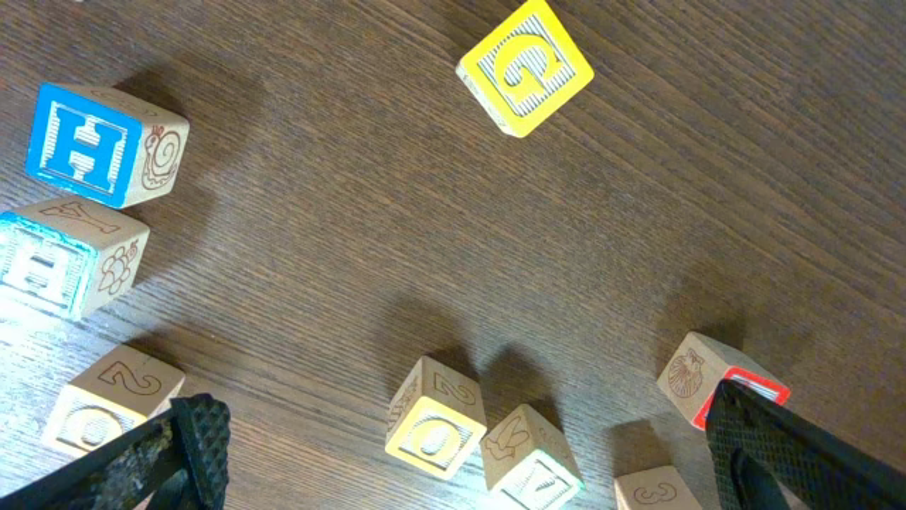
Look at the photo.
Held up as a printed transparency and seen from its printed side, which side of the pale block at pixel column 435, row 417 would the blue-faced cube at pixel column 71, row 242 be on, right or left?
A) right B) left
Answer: B
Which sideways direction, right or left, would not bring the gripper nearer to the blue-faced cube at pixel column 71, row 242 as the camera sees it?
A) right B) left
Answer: A
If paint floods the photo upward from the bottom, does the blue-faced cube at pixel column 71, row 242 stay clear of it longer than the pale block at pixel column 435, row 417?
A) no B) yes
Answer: B
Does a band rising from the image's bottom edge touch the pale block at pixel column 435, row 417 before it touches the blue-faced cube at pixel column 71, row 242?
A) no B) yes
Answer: B
